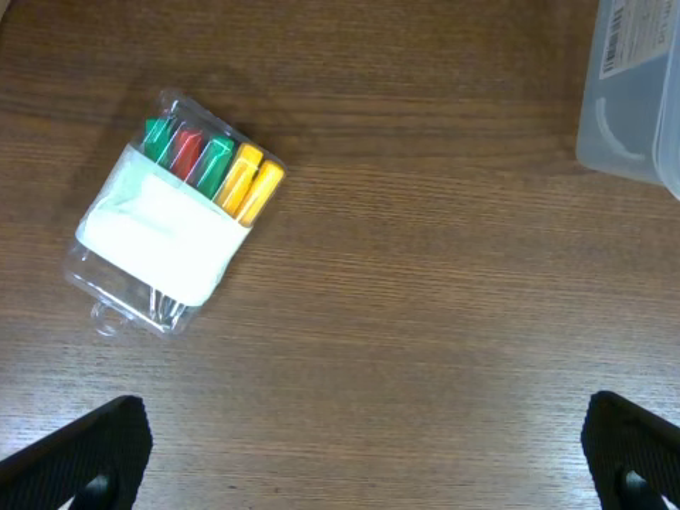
Work out how far the spot at pixel (592, 452) is from the camera's viewpoint. I need it in millimetres. A rough figure will do. Answer: 89
Give me the depth of the spot at pixel (357, 444). I need it in millimetres. A rough figure will do. Answer: 264
Please determine how far apart the spot at pixel (336, 36) and the spot at pixel (318, 140) are. I need it in millimetres. A rough figure will do. Answer: 54
Give an estimate of the distance between the spot at pixel (340, 344) and the spot at pixel (592, 452). I need it in millimetres. A rough figure will do. Answer: 176
What's the spatial distance between the spot at pixel (357, 444) and the spot at pixel (370, 422), in millimetres? A rough figure will do. Answer: 15
